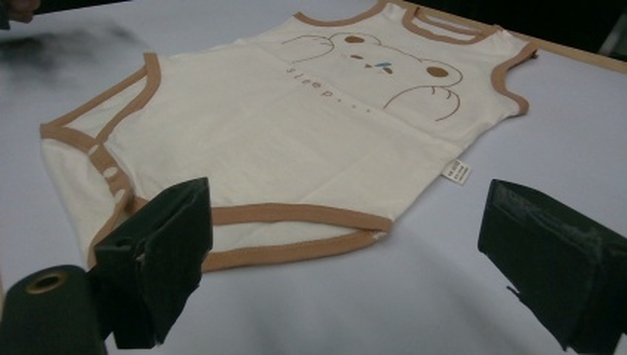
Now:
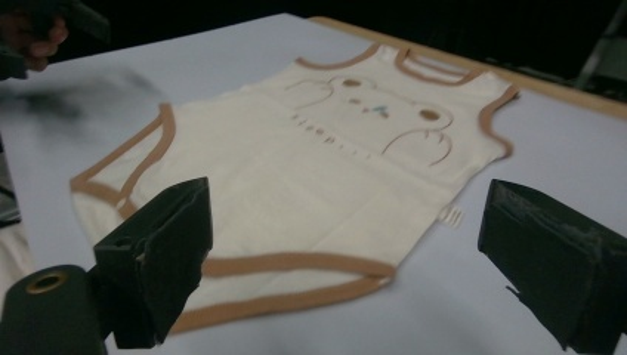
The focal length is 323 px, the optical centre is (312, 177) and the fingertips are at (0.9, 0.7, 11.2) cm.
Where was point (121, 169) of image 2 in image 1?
[98, 117]
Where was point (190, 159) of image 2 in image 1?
[173, 109]
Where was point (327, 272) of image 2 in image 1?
[316, 225]
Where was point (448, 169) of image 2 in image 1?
[456, 125]
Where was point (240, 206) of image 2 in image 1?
[224, 156]
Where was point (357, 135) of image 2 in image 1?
[357, 89]
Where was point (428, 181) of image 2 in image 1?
[433, 136]
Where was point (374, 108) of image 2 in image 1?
[378, 64]
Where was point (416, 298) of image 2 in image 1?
[412, 255]
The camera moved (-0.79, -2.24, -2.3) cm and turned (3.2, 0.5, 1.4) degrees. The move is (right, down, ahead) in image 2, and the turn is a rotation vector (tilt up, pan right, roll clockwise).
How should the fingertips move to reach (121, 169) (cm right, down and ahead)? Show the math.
In image 1: (98, 117)
Lens distortion: small
Without the rotation = (98, 117) rotated by (-3.2, -0.5, -1.4) degrees = (95, 140)
Parallax in y = 140 − 169 = -29 px
Pixels from centre = 140 − 177 = -37 px
Depth = (focal length × move down − pixels from centre × move ahead) ÷ parallax = (323 × (-2.24) − (-37) × (-2.3)) ÷ (-29) = (-723.52 − 85.1) ÷ (-29) = -808.62 ÷ (-29) = 27.9 cm
Right of the camera ≈ -16.7 cm
Down from the camera ≈ -0.7 cm
From the fingertips = (right, down, depth) − fingertips = (-16.7, -0.7, 27.9) − (0.9, 0.7, 11.2) = (-17.6, -1.4, 16.7) cm
Between the fingers? no
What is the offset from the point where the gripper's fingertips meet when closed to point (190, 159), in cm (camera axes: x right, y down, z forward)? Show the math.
In image 1: (173, 109)
Lens distortion: small
Without the rotation = (173, 109) rotated by (-3.2, -0.5, -1.4) degrees = (170, 131)
Parallax in y = 131 − 159 = -28 px
Pixels from centre = 131 − 177 = -46 px
Depth = (focal length × move down − pixels from centre × move ahead) ÷ parallax = (323 × (-2.24) − (-46) × (-2.3)) ÷ (-28) = (-723.52 − 105.8) ÷ (-28) = -829.32 ÷ (-28) = 29.6 cm
Right of the camera = (x − centre x) × depth ÷ focal length = (190 − 312) × 29.6 ÷ 323 = -11.2 cm
Down from the camera = (y − centre y) × depth ÷ focal length = (159 − 177) × 29.6 ÷ 323 = -1.6 cm
From the fingertips = (right, down, depth) − fingertips = (-11.2, -1.6, 29.6) − (0.9, 0.7, 11.2) = (-12.1, -2.3, 18.4) cm
Between the fingers? no
